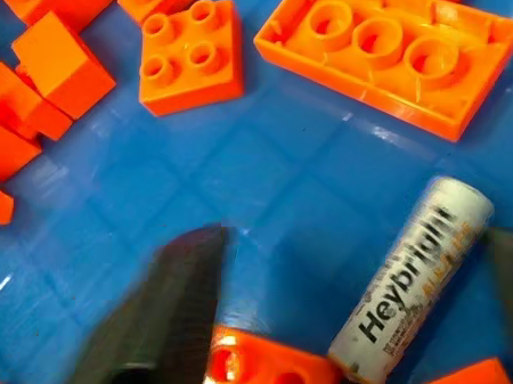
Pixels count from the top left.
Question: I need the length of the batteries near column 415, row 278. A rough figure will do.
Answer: 5 centimetres.

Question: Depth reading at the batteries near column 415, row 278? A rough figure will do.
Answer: 10 centimetres.

